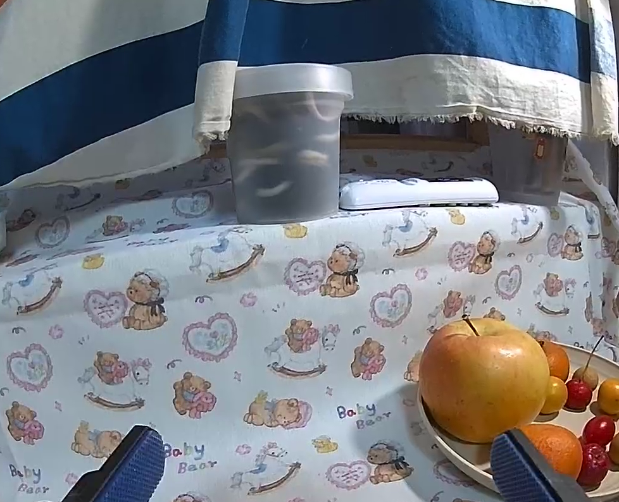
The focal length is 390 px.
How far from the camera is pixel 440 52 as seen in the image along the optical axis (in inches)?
10.26

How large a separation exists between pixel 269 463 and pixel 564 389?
219 mm

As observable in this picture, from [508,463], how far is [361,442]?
6.97 inches

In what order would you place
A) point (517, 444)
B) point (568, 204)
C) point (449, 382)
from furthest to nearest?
point (568, 204)
point (449, 382)
point (517, 444)

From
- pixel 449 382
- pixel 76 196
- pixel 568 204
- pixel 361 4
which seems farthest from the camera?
pixel 568 204

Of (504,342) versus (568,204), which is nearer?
(504,342)

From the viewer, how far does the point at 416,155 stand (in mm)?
449

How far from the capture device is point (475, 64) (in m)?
0.257

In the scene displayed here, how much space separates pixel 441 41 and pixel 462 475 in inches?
12.07

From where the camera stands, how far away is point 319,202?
0.271 m

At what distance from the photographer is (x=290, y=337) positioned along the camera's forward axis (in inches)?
10.17

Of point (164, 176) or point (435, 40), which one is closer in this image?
point (435, 40)

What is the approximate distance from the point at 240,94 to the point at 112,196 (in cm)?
18.6

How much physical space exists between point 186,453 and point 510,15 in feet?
1.400

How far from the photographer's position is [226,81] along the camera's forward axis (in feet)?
0.700

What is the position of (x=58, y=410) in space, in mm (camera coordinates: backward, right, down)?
(-210, -175, 101)

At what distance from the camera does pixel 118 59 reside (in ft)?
0.758

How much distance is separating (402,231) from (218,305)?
0.140m

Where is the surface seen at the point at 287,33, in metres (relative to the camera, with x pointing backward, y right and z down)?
(-0.313, -0.021, -0.198)

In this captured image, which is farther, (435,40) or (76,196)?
(76,196)

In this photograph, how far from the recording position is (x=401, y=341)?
29.3 centimetres

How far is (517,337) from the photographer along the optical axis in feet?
0.704

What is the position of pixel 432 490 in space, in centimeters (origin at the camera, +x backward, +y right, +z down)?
(-18.7, 7.3, 13.8)
